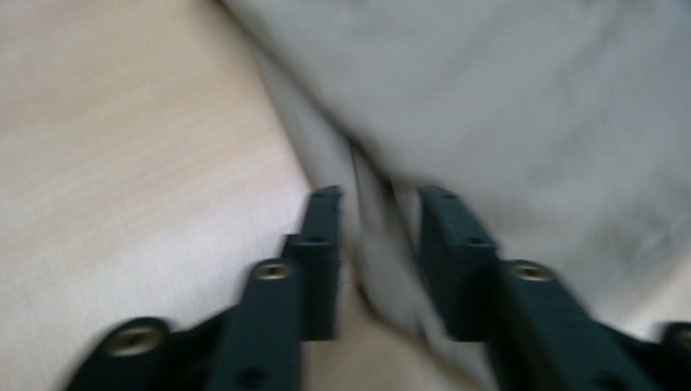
**Question:** Identify whichever of point (175, 114) and point (31, 328) lies farther from the camera.
**Answer:** Point (175, 114)

**Question:** Camera distance of point (88, 250)? Roughly is fine.
**Answer:** 13 centimeters

**Question:** How much is the distance from point (88, 250) to point (145, 108)? Roughly is fine.
**Answer:** 7 centimeters

**Question:** camera to point (95, 246) distance pls
Roughly is fine.
**Answer:** 13 centimeters

**Question:** Is the gap between the camera and point (131, 131) smaller than 8 centimeters? Answer yes or no.
**Answer:** No

**Question:** In this picture, how far from the camera is point (145, 108)? Roughly is fine.
**Answer:** 16 centimeters

**Question:** Depth estimate for point (359, 241), please. Roughly is fine.
**Answer:** 13 centimeters

